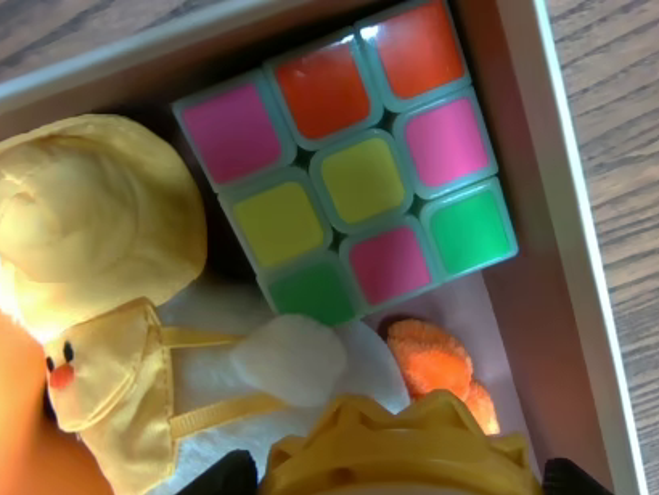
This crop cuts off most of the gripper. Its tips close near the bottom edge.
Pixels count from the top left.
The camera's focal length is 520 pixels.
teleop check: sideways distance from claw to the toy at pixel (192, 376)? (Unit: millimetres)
Should be 46 millimetres left.
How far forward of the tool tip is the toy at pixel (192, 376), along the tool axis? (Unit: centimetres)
2.5 centimetres more.
